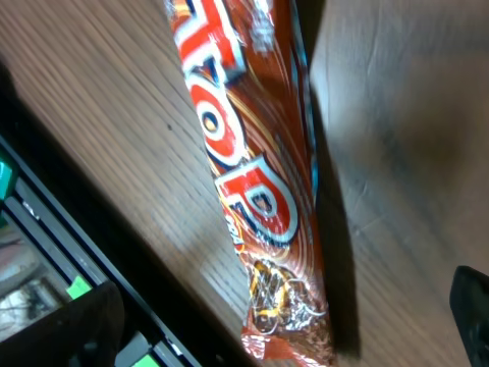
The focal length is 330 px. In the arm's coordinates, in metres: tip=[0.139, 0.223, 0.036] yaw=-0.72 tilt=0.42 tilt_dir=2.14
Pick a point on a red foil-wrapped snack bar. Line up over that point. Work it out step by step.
Red foil-wrapped snack bar: at (251, 184)
Spot straight below the gripper: (313, 250)
Gap right in the image ≈ -0.022 m
Gap up in the image ≈ 0.026 m
Image right, in the arm's axes = (cos(yaw), sin(yaw)) = (cos(-0.72), sin(-0.72)) = (0.752, -0.659)
Image up, in the arm's axes = (-sin(yaw), cos(yaw)) = (0.659, 0.752)
Move = gap right × image right + gap up × image up = -0.022 × (0.752, -0.659) + 0.026 × (0.659, 0.752) = (0.001, 0.034) m
Goal = tip + move = (0.139, 0.223) + (0.001, 0.034) = (0.140, 0.257) m
Length of the move = √(0.001² + 0.034²) = 0.034 m
Lined up already (within 0.02 m)? 0.034 ≥ 0.02, so no
